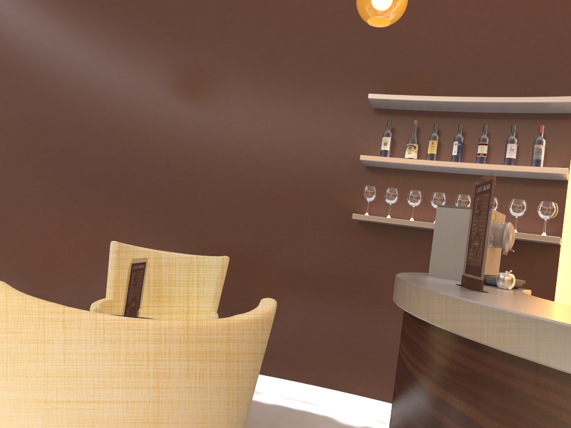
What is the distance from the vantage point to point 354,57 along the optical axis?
386 cm

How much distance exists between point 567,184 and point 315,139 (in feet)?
5.79

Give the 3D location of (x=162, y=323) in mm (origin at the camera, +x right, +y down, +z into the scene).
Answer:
(-263, 233, 1063)

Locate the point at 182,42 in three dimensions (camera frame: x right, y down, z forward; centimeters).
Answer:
(-84, -140, 405)

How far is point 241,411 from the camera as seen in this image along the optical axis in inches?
50.5

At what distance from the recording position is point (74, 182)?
4.00m

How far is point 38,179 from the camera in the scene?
399cm

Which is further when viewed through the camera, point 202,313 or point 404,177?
point 404,177

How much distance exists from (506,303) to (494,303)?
8cm

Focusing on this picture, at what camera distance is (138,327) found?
1037mm

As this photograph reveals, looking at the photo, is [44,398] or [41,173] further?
[41,173]

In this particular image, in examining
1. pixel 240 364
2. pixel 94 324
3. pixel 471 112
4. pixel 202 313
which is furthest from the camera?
pixel 471 112

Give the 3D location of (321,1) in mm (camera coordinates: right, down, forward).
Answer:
(283, -1685, 3947)

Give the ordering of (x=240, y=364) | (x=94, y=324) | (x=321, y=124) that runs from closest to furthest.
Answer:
(x=94, y=324), (x=240, y=364), (x=321, y=124)

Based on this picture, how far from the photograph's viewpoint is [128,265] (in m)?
3.10

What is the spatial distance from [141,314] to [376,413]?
1.83m

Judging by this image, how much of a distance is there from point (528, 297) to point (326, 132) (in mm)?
2397

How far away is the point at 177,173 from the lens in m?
4.01

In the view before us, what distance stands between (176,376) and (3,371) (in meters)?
0.36

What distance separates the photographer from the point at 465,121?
3562mm

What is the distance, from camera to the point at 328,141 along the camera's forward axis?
3.86 meters

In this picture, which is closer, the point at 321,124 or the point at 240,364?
the point at 240,364

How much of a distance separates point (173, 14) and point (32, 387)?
12.0 ft
